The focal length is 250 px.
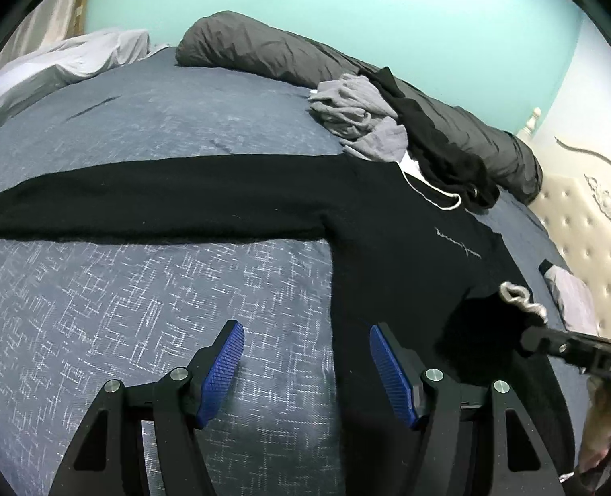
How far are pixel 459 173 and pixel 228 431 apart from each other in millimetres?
635

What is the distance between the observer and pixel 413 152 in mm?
488

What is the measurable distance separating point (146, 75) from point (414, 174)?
2.621 feet

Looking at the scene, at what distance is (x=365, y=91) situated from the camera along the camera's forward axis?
0.474m

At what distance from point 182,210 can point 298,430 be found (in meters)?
0.198

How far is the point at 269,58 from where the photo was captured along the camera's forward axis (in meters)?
0.655

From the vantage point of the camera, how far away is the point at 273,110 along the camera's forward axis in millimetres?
487

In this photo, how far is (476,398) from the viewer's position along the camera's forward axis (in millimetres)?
58

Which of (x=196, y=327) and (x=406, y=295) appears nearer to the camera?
(x=196, y=327)

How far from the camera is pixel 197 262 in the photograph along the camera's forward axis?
18.8cm

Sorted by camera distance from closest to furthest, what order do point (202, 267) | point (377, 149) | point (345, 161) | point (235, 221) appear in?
point (202, 267)
point (235, 221)
point (345, 161)
point (377, 149)

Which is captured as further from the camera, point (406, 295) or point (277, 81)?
point (277, 81)

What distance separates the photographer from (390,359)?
84 millimetres

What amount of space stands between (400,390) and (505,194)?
48.82 inches

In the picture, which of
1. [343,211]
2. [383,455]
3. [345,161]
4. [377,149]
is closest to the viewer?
[383,455]

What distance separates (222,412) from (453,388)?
131 millimetres

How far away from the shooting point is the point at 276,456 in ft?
0.369

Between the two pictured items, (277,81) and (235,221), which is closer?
(235,221)

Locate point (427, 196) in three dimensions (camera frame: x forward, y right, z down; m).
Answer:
(0.425, 0.230, -0.100)

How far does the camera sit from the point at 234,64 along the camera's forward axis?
66.0 cm

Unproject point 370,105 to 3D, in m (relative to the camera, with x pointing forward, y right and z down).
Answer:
(0.471, 0.141, -0.318)

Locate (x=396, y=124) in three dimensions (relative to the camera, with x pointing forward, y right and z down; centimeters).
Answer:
(49.4, 20.9, -28.7)

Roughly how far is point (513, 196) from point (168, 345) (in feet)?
4.606
